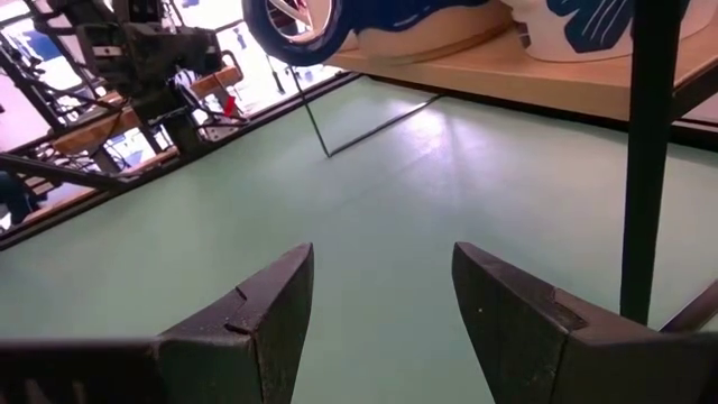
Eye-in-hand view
Looking down the gripper's axis, how far ahead of the tips is the dark blue mug at column 462, row 21?
[a] 0.211 m
[b] 0.112 m
[c] 0.032 m
[d] 0.059 m
-> b
Is the dark blue mug at column 462, row 21 sitting left or right of the fingertips?
[a] right
[b] left
-> a
How far above or below the gripper's pointing line is the dark blue mug at column 462, row 21 in the wrist camera image?
[a] 0.078 m up
[b] 0.078 m down
-> a
